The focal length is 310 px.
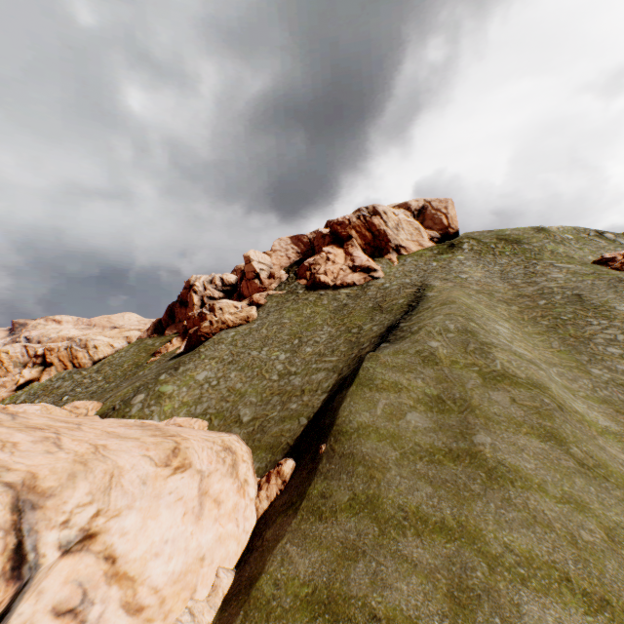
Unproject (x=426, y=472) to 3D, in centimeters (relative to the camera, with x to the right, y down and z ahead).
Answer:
(431, 603, 1173)

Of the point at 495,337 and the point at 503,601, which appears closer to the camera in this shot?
the point at 503,601

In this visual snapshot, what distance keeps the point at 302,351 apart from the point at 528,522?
2626cm

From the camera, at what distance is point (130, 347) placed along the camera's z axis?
62062 mm

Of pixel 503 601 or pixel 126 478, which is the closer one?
pixel 503 601

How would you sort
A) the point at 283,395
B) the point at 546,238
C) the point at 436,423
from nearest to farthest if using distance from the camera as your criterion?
the point at 436,423 < the point at 283,395 < the point at 546,238

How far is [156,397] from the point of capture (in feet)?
103

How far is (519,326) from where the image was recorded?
26.8 meters

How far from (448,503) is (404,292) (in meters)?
31.5

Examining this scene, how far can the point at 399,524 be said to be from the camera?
9.92 m

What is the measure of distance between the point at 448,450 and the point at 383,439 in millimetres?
2575

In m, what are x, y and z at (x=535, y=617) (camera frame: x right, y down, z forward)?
(5.21, 7.12, 7.27)

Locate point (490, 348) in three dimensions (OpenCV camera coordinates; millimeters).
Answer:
(10940, 2236, 19078)

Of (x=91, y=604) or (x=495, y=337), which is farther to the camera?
(x=495, y=337)

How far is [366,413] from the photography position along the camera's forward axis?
50.0 ft

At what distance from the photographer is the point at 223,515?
12.3 m

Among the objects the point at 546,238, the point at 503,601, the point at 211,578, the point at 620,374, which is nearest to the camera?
the point at 503,601

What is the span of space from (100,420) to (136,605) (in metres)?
8.49

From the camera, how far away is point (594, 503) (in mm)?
10469

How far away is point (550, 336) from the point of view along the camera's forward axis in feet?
81.5

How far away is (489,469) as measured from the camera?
11.3m

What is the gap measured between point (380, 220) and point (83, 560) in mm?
57448

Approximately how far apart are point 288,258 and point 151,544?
5752 centimetres
